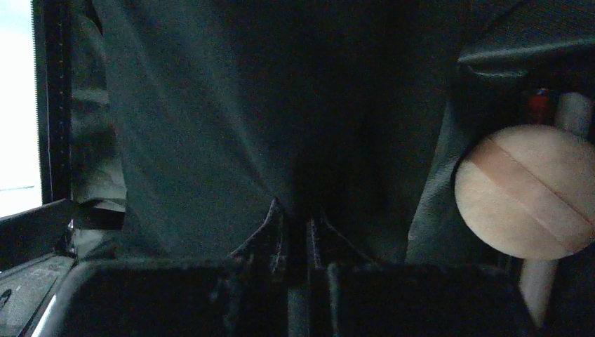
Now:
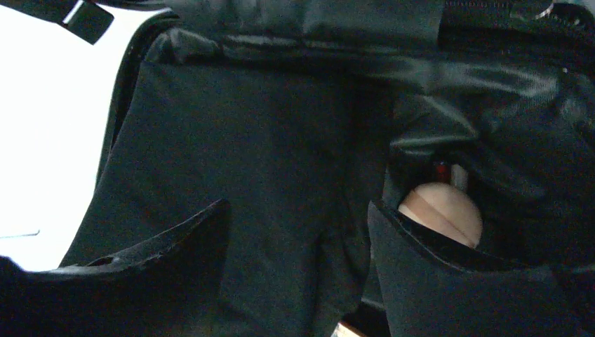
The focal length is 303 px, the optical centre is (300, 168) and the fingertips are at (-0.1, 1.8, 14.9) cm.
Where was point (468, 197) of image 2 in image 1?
[593, 150]
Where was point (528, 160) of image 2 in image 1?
out of view
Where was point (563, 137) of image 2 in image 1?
out of view
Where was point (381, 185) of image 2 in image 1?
[436, 132]
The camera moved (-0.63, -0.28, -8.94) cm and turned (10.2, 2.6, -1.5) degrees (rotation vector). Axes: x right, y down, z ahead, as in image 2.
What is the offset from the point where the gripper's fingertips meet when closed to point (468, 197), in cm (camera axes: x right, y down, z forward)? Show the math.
Match in image 1: (593, 150)
Lens distortion: small
Corrected for the turn = (593, 150) rotated by (-10.2, -2.6, 1.5) degrees = (569, 211)
Disparity in x = 569 − 468 = 101 px
Pixels from centre = 569 − 300 = 269 px
Depth = (focal length × move right − pixels from centre × move ahead) / disparity = (303 × (-0.63) − 269 × (-8.94)) / 101 = (-190.89 − (-2404.86)) / 101 = 2213.97 / 101 = 21.9 cm
Right of the camera ≈ 12.3 cm
Down from the camera ≈ 2.1 cm
Offset = (right, down, depth) − fingertips = (12.3, 2.1, 21.9) − (-0.1, 1.8, 14.9) = (12.4, 0.3, 7.0) cm
Would the fingertips close on that exact spot? no
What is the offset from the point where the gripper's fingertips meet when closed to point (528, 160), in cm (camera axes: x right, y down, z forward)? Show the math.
Match in image 1: out of view, so can't triangulate
Depth ≈ 16.8 cm
Right of the camera ≈ 12.9 cm
Down from the camera ≈ -0.5 cm
Offset = (right, down, depth) − fingertips = (12.9, -0.5, 16.8) − (-0.1, 1.8, 14.9) = (13.0, -2.3, 1.9) cm
Would the fingertips close on that exact spot? no
